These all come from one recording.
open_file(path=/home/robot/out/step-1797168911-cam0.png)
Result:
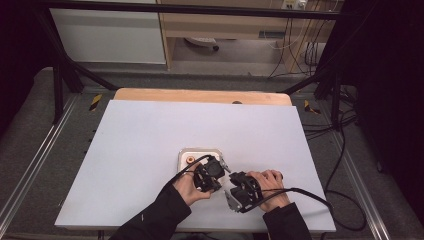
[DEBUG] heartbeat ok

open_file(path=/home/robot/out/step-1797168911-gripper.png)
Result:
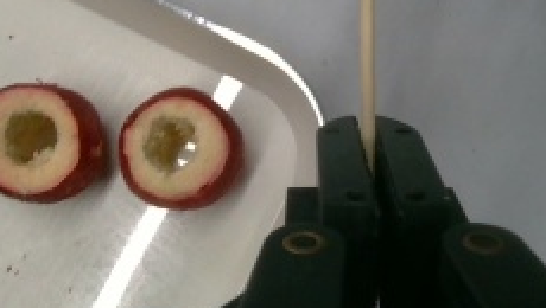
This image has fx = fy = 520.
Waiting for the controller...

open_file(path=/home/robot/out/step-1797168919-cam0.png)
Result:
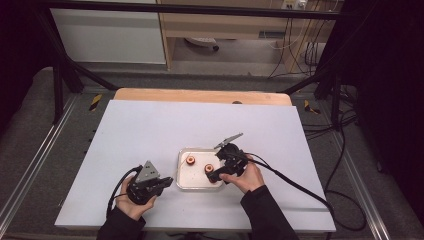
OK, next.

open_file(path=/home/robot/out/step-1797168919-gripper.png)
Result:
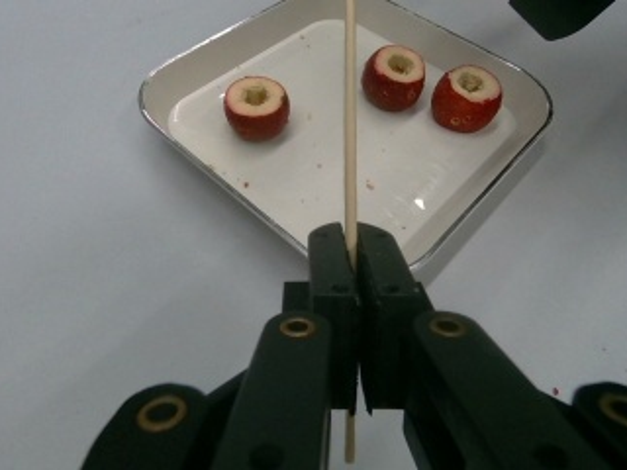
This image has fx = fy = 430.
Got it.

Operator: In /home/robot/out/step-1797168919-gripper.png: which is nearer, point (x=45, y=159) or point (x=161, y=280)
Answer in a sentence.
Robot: Of point (x=45, y=159) and point (x=161, y=280), the one in front from the camera's view is point (x=161, y=280).
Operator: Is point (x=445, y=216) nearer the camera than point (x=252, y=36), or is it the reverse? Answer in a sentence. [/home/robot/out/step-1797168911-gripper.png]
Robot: From the camera's viewpoint, the closer of point (x=445, y=216) and point (x=252, y=36) is point (x=445, y=216).
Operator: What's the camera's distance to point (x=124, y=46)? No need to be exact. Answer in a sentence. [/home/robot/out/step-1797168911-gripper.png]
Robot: In camera coordinates, point (x=124, y=46) has a depth of 6 inches.
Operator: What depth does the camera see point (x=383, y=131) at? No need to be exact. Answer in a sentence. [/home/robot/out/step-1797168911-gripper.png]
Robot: Along the camera's viewing axis, point (x=383, y=131) is 4 inches out.
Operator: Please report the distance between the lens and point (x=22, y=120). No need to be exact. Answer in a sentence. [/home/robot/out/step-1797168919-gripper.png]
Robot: The camera is separated from point (x=22, y=120) by 8 inches.
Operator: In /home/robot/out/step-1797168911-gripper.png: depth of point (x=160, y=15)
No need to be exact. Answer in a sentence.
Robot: Looking through the camera, point (x=160, y=15) is about 5 inches away.
